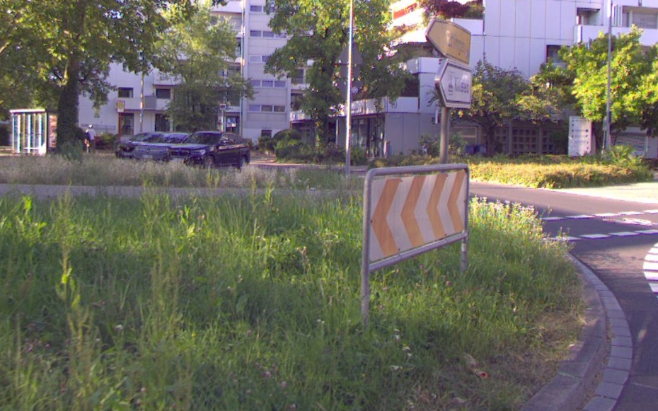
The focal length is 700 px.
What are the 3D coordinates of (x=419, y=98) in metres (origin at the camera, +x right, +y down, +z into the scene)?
(6.26, -7.20, 49.44)

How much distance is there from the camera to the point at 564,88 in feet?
146

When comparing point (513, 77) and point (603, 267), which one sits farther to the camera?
point (513, 77)

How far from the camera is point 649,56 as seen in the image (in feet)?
146

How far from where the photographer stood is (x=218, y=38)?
70793 mm

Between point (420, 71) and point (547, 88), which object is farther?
point (420, 71)

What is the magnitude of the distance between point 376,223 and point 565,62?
166ft

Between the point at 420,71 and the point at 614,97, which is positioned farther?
the point at 420,71

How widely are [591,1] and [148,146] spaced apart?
38.2 metres

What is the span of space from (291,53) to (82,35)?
1511cm

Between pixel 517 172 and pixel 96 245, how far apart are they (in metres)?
19.3

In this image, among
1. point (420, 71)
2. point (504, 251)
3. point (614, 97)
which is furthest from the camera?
point (420, 71)

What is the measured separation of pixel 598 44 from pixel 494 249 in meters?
45.5

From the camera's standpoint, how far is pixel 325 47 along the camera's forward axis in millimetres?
44453

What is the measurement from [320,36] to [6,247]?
4190 centimetres

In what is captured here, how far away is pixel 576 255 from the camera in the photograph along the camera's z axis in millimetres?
8391

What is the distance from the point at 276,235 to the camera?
21.3ft

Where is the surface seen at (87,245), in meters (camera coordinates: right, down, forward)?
(-2.00, 0.33, 5.70)

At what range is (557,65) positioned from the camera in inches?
1950

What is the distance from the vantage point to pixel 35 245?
5061mm

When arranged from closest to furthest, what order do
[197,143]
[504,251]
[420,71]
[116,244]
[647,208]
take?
1. [116,244]
2. [504,251]
3. [647,208]
4. [197,143]
5. [420,71]

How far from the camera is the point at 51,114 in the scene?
120ft

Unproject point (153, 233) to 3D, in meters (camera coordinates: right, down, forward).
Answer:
(-1.52, 0.24, 6.00)
